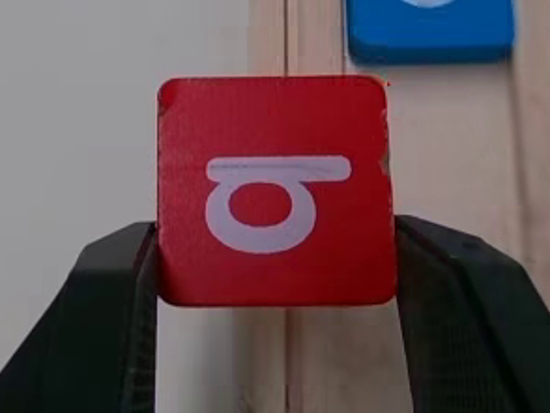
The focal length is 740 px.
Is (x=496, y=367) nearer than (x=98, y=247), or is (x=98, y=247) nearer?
(x=496, y=367)

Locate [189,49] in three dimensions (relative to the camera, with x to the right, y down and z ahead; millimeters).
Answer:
(-19, -35, 161)

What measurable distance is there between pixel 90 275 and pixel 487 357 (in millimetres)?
42

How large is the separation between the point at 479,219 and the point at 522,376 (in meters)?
0.085

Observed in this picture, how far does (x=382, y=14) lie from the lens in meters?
0.148

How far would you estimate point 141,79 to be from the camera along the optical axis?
16.0 centimetres

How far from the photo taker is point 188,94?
3.81 inches

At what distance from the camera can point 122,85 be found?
15.9 cm

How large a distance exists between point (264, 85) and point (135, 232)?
2.6 cm

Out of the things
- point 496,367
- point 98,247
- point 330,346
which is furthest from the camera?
point 330,346

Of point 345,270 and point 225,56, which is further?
point 225,56

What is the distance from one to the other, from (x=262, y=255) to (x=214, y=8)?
0.087 metres

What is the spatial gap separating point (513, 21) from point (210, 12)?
6.3 centimetres

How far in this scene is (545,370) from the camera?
6.8cm

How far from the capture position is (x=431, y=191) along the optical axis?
0.495 ft

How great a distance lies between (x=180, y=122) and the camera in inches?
3.78

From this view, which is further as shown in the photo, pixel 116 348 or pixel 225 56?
pixel 225 56

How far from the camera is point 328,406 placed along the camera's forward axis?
14.6 cm

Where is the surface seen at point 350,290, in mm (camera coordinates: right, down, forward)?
(9, 10, 93)

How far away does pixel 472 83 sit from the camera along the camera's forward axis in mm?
155

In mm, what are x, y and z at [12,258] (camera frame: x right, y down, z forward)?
(-56, 11, 152)

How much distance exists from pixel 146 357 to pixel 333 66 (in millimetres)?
95

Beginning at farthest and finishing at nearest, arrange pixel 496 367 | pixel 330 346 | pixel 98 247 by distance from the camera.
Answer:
pixel 330 346
pixel 98 247
pixel 496 367
